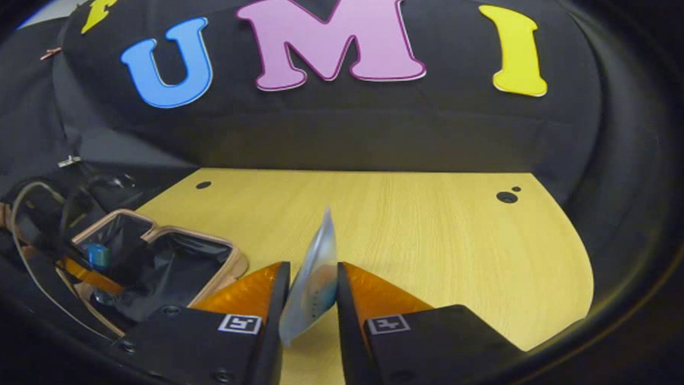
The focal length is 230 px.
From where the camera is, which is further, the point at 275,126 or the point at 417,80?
the point at 275,126

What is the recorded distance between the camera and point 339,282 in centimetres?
12.2

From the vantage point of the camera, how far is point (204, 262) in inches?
13.67

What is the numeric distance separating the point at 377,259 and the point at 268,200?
1.063ft

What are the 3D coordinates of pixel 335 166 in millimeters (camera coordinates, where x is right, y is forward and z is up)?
(-17, 639, 81)

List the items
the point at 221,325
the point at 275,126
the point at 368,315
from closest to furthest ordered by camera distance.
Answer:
the point at 221,325 < the point at 368,315 < the point at 275,126

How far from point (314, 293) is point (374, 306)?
0.034m

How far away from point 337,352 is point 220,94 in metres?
0.666

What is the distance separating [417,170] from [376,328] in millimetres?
590

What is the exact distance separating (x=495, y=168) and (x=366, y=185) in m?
0.418

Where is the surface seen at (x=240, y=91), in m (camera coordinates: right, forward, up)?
(-0.245, 0.477, 0.290)

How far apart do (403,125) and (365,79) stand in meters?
0.155

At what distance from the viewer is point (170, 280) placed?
1.014ft

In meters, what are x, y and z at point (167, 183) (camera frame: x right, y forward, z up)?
(-0.620, 0.643, 0.034)

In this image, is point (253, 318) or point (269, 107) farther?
point (269, 107)

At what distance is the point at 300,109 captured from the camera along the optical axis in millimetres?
512

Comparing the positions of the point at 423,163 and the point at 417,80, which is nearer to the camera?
the point at 417,80

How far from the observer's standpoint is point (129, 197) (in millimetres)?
542

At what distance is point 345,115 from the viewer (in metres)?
0.515

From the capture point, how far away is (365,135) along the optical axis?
54.9 centimetres

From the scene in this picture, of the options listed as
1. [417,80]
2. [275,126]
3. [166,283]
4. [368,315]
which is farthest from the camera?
[275,126]

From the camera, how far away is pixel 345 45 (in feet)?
1.239

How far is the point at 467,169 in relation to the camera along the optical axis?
58.2 centimetres
